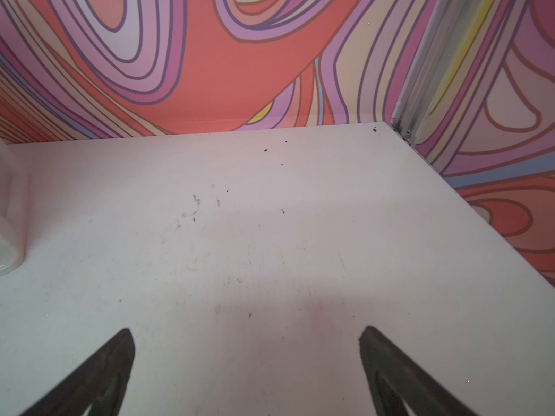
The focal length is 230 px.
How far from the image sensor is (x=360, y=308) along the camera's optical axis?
192 millimetres

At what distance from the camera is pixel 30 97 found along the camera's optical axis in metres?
0.33

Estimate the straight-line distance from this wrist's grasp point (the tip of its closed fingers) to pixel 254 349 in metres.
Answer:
0.08

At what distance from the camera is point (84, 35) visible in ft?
0.98

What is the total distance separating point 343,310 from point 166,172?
0.832ft

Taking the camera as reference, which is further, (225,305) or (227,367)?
(225,305)

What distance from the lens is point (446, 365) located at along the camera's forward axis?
0.17 m

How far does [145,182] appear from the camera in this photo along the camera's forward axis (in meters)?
0.28

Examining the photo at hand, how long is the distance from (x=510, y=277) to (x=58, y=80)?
596mm

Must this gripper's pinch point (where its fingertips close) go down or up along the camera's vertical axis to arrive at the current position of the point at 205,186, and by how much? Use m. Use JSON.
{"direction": "up", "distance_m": 0.075}

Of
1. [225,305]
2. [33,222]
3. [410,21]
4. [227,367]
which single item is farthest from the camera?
[410,21]

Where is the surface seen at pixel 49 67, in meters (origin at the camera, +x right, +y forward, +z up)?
(-0.345, 0.311, 0.199)

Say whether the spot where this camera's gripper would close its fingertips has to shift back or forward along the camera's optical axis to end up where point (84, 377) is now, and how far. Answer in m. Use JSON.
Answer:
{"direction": "back", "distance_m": 0.036}

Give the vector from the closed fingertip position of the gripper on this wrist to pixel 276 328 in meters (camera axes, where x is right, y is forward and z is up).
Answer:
(0.010, 0.081, -0.034)

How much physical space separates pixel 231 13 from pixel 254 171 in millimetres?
211

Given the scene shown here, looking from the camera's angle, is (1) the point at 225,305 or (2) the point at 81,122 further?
(2) the point at 81,122

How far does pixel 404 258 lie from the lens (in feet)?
0.75

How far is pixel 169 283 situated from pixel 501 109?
392mm

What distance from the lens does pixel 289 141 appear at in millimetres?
360

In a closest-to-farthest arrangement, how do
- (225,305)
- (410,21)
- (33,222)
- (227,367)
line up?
1. (227,367)
2. (225,305)
3. (33,222)
4. (410,21)

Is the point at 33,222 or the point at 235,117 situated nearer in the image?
the point at 33,222

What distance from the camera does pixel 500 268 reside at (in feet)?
0.75

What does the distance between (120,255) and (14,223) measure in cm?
13.1

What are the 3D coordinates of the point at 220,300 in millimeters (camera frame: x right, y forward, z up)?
(-47, 186, -70)

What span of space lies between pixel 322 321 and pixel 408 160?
0.26 m

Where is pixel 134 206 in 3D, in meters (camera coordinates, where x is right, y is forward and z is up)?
(-0.165, 0.249, 0.002)

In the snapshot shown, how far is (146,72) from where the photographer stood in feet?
1.11
